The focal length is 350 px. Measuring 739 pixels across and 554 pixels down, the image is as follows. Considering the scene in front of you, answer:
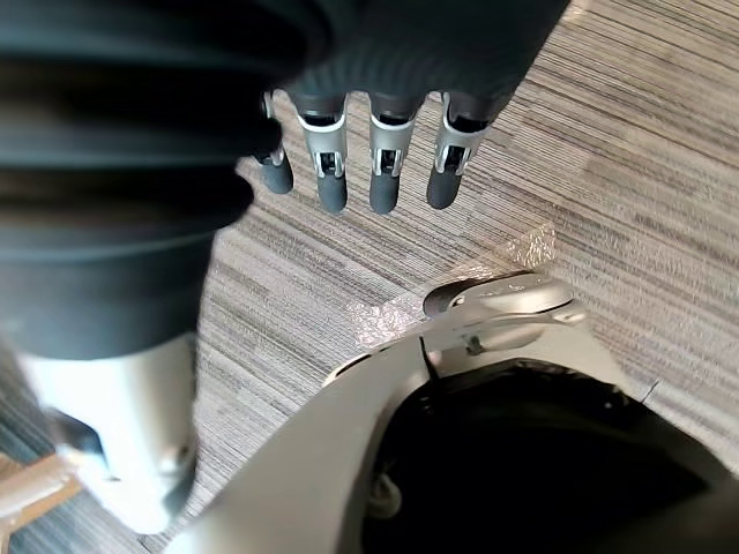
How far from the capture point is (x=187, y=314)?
0.065m

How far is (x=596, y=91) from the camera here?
50.7 cm

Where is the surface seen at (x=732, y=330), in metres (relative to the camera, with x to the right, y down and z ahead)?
(0.535, 0.057, 0.491)

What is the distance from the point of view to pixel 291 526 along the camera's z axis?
8.3 cm

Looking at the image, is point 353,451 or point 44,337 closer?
point 44,337

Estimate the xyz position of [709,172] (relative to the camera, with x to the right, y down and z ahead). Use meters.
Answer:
(0.496, -0.168, 0.486)

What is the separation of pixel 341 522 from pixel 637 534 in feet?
0.240

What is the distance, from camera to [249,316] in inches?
25.16

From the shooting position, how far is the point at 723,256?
19.24 inches

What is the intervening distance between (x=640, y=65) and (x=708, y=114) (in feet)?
0.388

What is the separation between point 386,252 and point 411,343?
0.421 meters

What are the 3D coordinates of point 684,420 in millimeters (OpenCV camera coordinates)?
(483, 194, 513)

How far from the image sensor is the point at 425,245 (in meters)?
0.569

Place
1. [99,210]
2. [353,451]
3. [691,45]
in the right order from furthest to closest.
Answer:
[691,45] > [353,451] > [99,210]

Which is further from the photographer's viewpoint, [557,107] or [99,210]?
[557,107]

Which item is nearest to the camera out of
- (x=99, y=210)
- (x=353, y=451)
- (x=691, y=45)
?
(x=99, y=210)

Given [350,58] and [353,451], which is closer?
[350,58]

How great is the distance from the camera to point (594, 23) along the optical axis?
1.647 ft

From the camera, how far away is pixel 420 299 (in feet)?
1.886

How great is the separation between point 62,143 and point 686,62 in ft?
2.413

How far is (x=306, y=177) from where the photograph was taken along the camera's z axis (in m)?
0.604

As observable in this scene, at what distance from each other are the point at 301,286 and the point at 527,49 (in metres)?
0.566
